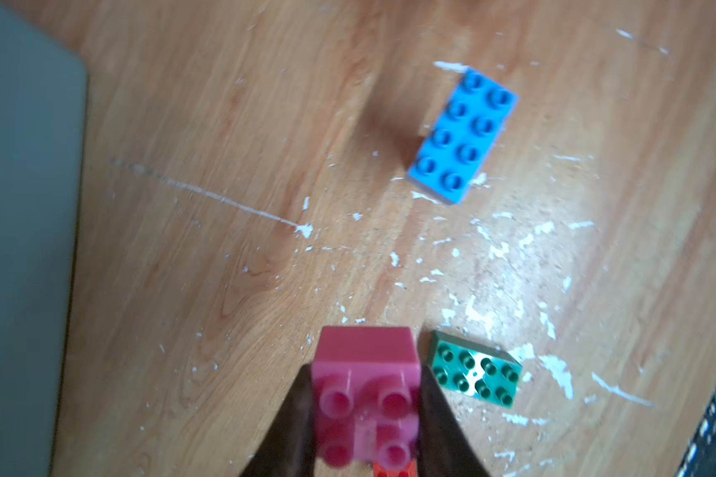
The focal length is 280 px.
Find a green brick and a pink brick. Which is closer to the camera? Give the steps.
Green brick: at (474, 369), depth ≈ 20.6 cm
Pink brick: at (367, 364), depth ≈ 8.4 cm
Comparison: 8.4 < 20.6
Answer: pink brick
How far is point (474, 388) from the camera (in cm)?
20.6
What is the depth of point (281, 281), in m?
0.228
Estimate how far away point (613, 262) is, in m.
0.223
